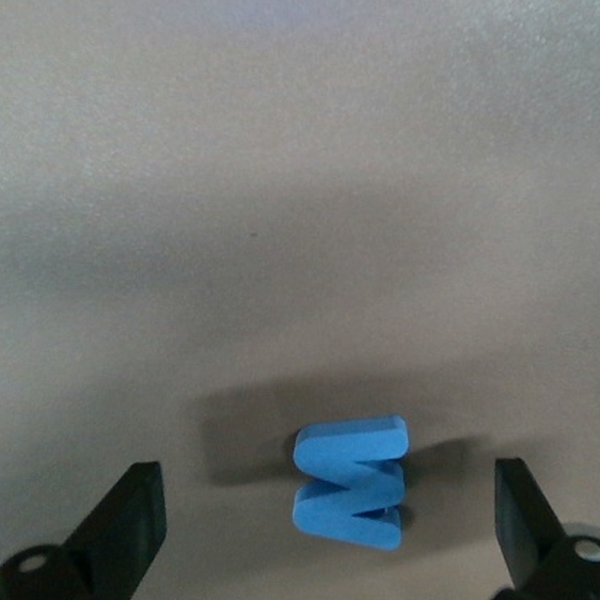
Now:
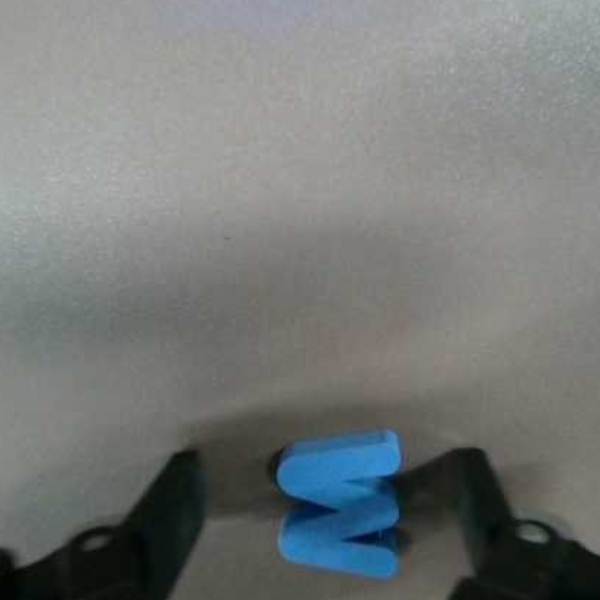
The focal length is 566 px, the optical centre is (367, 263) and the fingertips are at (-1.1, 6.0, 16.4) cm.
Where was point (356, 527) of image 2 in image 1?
[364, 504]
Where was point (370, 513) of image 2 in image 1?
[378, 491]
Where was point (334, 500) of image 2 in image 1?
[344, 478]
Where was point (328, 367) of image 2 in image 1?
[331, 338]
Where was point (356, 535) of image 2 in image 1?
[363, 511]
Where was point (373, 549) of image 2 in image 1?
[379, 524]
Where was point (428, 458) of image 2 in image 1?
[434, 440]
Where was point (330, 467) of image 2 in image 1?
[342, 449]
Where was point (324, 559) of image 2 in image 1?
[333, 531]
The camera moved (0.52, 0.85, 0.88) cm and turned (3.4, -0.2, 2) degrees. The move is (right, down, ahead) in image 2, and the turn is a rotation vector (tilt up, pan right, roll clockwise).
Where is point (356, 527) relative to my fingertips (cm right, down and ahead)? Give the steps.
In image 1: (364, 504)
Lens distortion: small
Without the rotation = (364, 504) rotated by (-3.4, 0.2, -2) degrees = (375, 545)
Parallax in x = 375 - 356 = 19 px
Pixels from centre = 375 - 367 = 8 px
Depth = (focal length * move right - pixels from centre * move ahead) / parallax = (566 * 0.52 - 8 * 0.88) / 19 = (294.32 - 7.04) / 19 = 287.28 / 19 = 15.1 cm
Right of the camera = (x - centre x) * depth / focal length = (356 - 367) * 15.1 / 566 = -0.3 cm
Down from the camera = (y - centre y) * depth / focal length = (527 - 263) * 15.1 / 566 = 7.0 cm
Offset = (right, down, depth) - fingertips = (-0.3, 7.0, 15.1) - (-1.1, 6.0, 16.4) = (0.8, 1.0, -1.3) cm
Between the fingers? maybe
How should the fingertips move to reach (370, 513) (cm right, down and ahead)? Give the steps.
In image 1: (378, 491)
Lens distortion: small
Without the rotation = (378, 491) rotated by (-3.4, 0.2, -2) degrees = (389, 530)
Parallax in x = 389 - 370 = 19 px
Pixels from centre = 389 - 367 = 22 px
Depth = (focal length * move right - pixels from centre * move ahead) / parallax = (566 * 0.52 - 22 * 0.88) / 19 = (294.32 - 19.36) / 19 = 274.96 / 19 = 14.5 cm
Right of the camera = (x - centre x) * depth / focal length = (370 - 367) * 14.5 / 566 = 0.1 cm
Down from the camera = (y - centre y) * depth / focal length = (513 - 263) * 14.5 / 566 = 6.4 cm
Offset = (right, down, depth) - fingertips = (0.1, 6.4, 14.5) - (-1.1, 6.0, 16.4) = (1.2, 0.4, -1.9) cm
Between the fingers? yes
